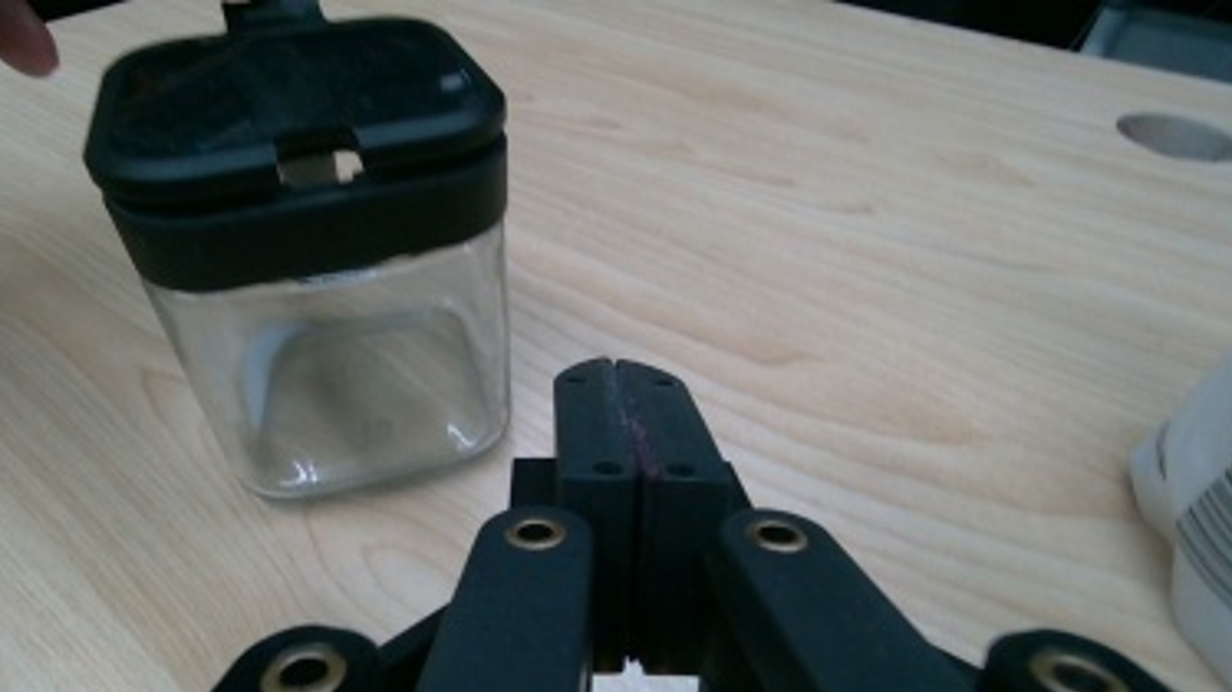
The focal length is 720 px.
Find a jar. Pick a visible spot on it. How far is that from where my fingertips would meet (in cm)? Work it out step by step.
Where the fingertips would meet: at (609, 437), depth ~ 11.2 cm
Jar: at (314, 248), depth ~ 12.5 cm
Ahead = object depth - fingertip depth = 12.5 - 11.2 = 1.3 cm
Right of the fingertips ~ -5.0 cm
Down from the fingertips ~ -3.2 cm
Total distance = sqrt(ahead**2 + right**2 + down**2) = sqrt(1.3**2 + (-5.0)**2 + (-3.2)**2) = 6.1 cm
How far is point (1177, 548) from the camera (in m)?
0.15
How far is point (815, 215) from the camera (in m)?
0.27
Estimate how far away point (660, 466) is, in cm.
7.8
